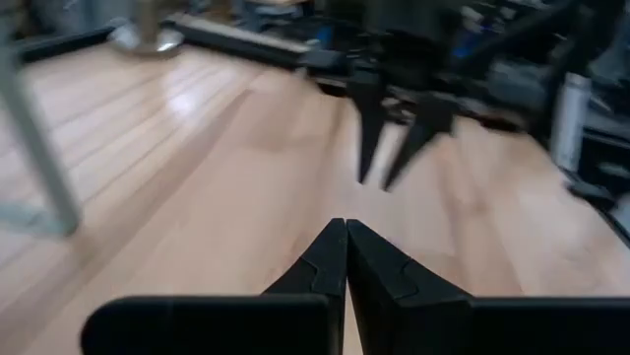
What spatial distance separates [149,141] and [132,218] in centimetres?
11.0

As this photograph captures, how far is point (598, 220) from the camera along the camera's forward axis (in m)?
0.362

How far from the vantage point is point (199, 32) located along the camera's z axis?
1.943 feet

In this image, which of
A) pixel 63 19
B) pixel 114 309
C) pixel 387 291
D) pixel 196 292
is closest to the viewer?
pixel 114 309

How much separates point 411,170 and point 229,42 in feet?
1.359

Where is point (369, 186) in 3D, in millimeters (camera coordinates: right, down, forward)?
(53, 6, 328)

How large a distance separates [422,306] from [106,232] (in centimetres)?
24.1

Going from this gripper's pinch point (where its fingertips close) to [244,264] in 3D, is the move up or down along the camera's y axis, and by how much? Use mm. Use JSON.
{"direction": "down", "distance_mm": 40}

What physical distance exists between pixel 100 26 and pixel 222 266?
0.516 m

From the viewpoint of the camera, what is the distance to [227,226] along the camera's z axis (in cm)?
24.9

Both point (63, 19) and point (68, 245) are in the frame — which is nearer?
point (68, 245)

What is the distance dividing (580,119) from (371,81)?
1.413ft

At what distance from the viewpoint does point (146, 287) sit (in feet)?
0.641

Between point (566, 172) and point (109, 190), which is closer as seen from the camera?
point (109, 190)

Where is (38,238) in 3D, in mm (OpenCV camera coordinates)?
(-185, 38, 209)

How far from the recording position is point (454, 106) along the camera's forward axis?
22.3cm

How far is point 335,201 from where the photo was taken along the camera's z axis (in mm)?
298

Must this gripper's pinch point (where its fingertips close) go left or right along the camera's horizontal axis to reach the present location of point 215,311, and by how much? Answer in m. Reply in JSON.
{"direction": "left", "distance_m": 0.021}

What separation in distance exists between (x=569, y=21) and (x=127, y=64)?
656 millimetres

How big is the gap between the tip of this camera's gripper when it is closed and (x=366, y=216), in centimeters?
18.4

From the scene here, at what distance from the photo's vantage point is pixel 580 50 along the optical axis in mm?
477

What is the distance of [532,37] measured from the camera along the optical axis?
0.493 meters

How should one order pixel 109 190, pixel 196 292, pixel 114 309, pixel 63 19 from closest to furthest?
pixel 114 309 < pixel 196 292 < pixel 109 190 < pixel 63 19

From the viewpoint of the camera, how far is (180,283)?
20.2 cm

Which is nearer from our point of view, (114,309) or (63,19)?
(114,309)

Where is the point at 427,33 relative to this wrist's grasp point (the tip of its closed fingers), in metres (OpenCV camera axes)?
(0.059, -0.112, 0.091)

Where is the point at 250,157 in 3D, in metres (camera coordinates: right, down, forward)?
(-0.070, -0.024, 0.330)
